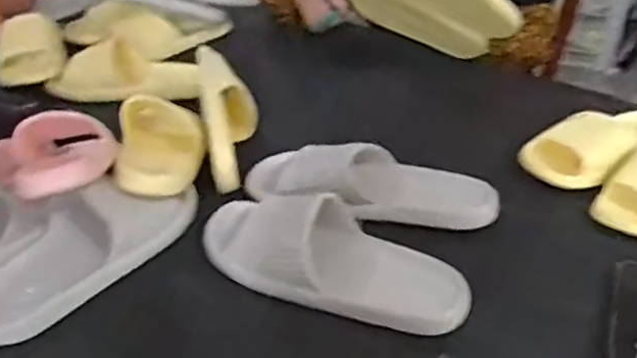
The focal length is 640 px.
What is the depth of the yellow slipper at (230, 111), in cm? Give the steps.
Edges: (204, 45), (232, 192)
Physical span across the view ≈ 18.8 cm
Apparent span = sqrt((232 - 204)^2 + (192 - 45)^2) = 150 px
Distance = focal length * physical span / apparent span = 640 * 18.8 / 150 = 80.2 cm
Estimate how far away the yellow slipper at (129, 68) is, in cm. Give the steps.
Edges: (45, 84), (197, 78)
Physical span across the view ≈ 23.6 cm
Apparent span = sqrt((197 - 45)^2 + (84 - 78)^2) = 152 px
Distance = focal length * physical span / apparent span = 640 * 23.6 / 152 = 99.4 cm
